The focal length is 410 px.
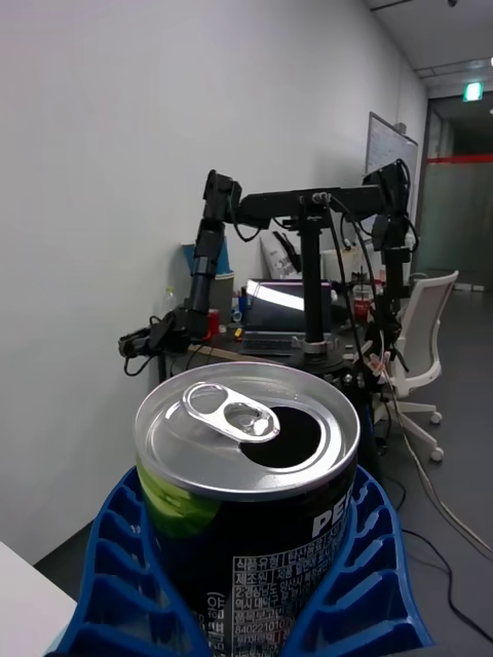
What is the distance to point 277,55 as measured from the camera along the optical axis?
2.224m

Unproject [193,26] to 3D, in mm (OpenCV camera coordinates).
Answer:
(-204, -1279, 1663)

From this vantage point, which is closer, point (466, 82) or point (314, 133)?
point (314, 133)

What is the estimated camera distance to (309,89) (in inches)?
102.12

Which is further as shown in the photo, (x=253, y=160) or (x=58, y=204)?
(x=253, y=160)

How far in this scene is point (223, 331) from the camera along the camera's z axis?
177.7 centimetres

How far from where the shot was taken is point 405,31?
3.826 meters

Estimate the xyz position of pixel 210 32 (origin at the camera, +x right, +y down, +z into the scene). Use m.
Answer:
(-0.142, -1.318, 1.750)

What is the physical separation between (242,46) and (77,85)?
41.69 inches

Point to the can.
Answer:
(248, 482)

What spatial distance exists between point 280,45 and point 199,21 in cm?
74.2

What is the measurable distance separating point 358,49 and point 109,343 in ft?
10.573

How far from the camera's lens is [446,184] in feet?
19.895

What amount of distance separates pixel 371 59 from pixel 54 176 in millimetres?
3406

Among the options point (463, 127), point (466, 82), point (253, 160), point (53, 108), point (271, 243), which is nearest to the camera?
point (53, 108)

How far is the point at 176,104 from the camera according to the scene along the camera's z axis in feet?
5.390

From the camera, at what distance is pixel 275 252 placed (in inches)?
94.44

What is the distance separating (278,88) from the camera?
7.485 feet
